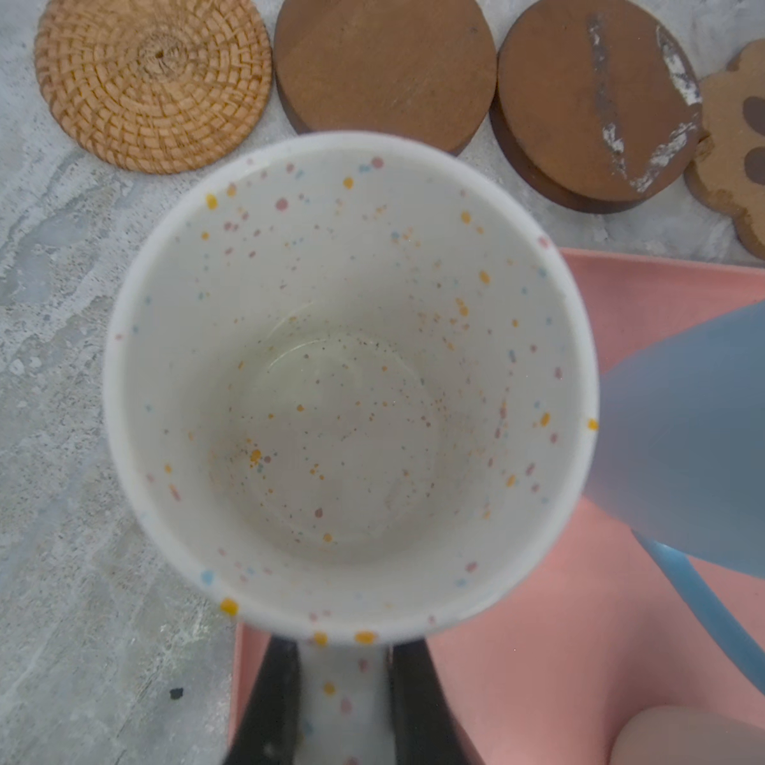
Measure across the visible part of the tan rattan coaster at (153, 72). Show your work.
True size ≈ 10.2 cm
Edge pixels: (40, 86), (269, 86)
Size in pixels = 269 - 40 = 229 px
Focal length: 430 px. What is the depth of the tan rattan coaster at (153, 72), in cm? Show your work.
Distance from the camera = focal length * true size / size in pixels = 430 * 10.2 / 229 = 19.2 cm
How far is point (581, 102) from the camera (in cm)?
21.2
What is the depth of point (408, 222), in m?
0.084
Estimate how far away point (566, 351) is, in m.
0.069
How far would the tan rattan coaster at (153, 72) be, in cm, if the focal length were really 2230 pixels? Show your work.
Distance from the camera = focal length * true size / size in pixels = 2230 * 10.2 / 229 = 99.3 cm
